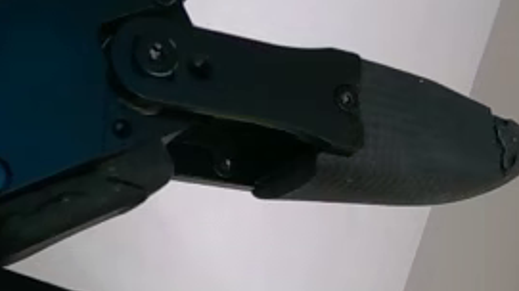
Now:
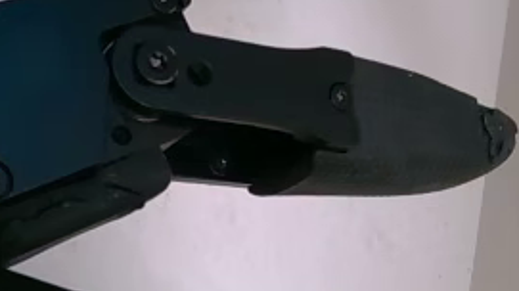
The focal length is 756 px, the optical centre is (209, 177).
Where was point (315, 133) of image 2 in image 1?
on the gripper
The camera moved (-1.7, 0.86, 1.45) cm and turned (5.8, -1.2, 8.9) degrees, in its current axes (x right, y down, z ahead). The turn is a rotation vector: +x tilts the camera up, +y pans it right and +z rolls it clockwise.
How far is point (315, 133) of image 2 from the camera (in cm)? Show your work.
In image 1: it moves with the camera, so can't triangulate
Depth by eye ≈ 10.1 cm
